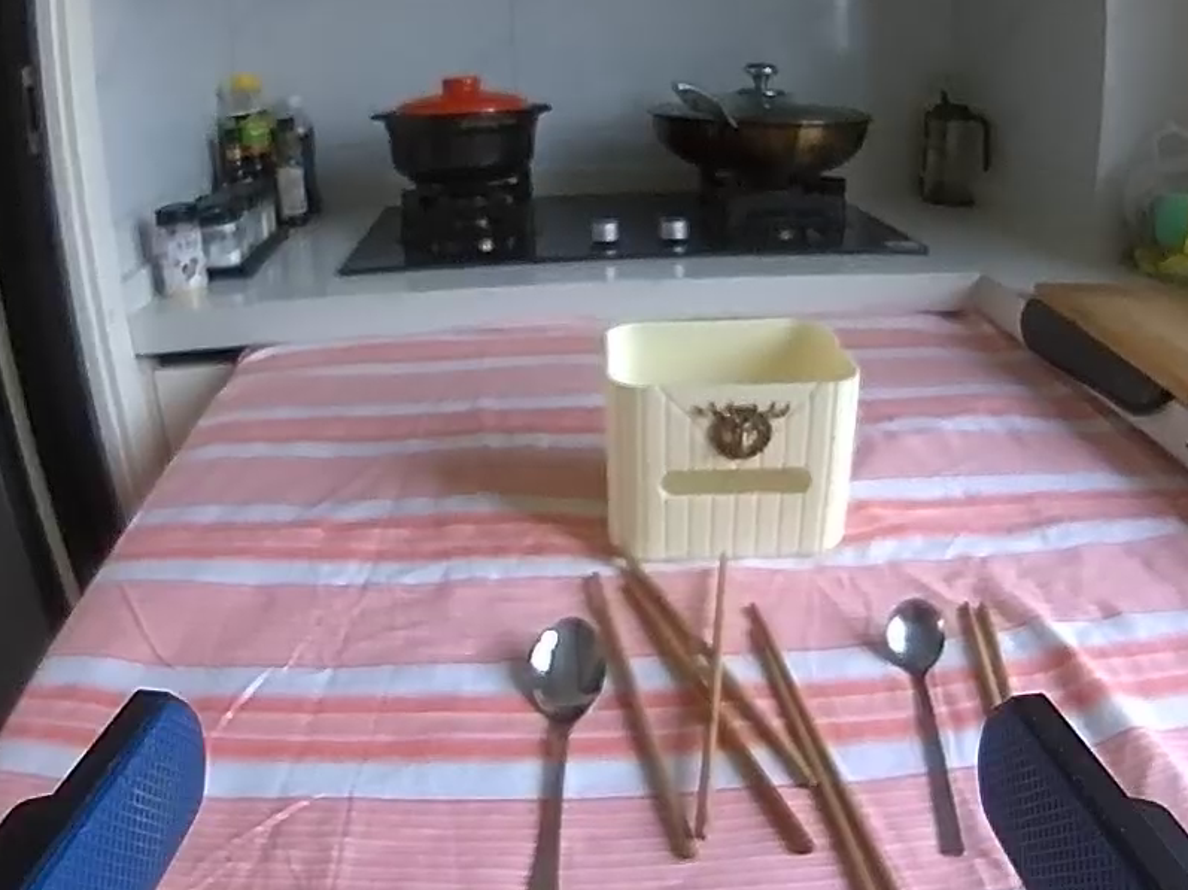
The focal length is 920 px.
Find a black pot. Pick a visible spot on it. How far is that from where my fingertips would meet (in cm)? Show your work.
Where the fingertips would meet: pixel (586, 678), depth ≈ 13.1 cm
Black pot: pixel (434, 148), depth ≈ 115.9 cm
Ahead = object depth - fingertip depth = 115.9 - 13.1 = 102.8 cm
Right of the fingertips ≈ -20.2 cm
Down from the fingertips ≈ -41.7 cm
Total distance = √(ahead² + right² + down²) = √(102.8² + (-20.2)² + (-41.7)²) = 112.8 cm
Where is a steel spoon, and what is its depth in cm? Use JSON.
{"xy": [567, 659], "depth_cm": 48.1}
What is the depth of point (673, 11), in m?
1.404
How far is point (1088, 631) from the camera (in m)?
0.495
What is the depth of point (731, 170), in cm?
118.8
